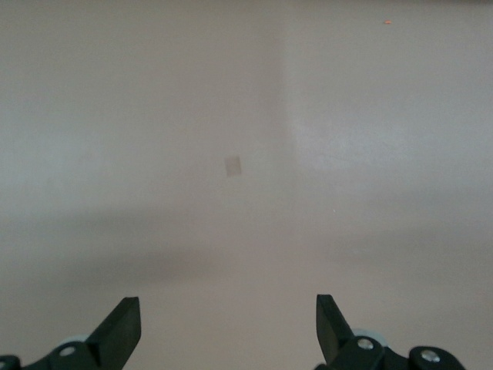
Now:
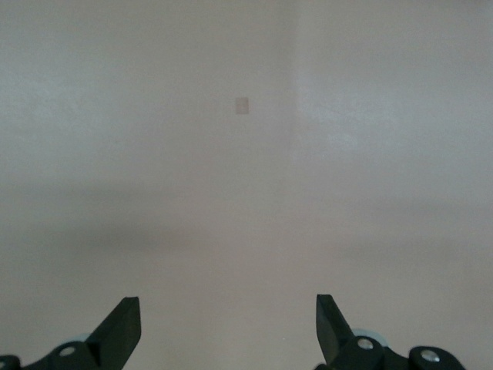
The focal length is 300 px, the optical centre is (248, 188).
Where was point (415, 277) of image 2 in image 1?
[464, 339]
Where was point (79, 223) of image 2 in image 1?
[57, 326]
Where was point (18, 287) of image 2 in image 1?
out of view
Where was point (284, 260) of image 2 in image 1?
[305, 339]
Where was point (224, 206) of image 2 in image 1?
[226, 285]
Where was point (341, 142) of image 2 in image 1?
[352, 193]
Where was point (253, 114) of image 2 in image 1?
[246, 175]
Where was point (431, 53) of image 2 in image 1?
[440, 81]
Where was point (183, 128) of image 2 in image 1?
[168, 201]
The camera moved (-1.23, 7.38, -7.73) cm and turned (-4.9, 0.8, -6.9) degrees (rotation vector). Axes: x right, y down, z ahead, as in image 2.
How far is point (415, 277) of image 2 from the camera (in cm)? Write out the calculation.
Same point in image 1: (464, 339)
Lens distortion: small
With the camera's turn undone = (464, 339) rotated by (4.9, -0.8, 6.9) degrees = (432, 330)
Disparity in y = 330 − 277 = 53 px
Pixels from centre = 330 − 188 = 142 px
Depth = (focal length × move down − pixels from centre × move ahead) / disparity = (300 × 7.38 − 142 × (-7.73)) / 53 = (2214 − (-1097.66)) / 53 = 3311.66 / 53 = 62.5 cm
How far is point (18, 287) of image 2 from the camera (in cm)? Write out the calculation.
Same point in image 1: out of view, so can't triangulate
Depth ≈ 56.0 cm
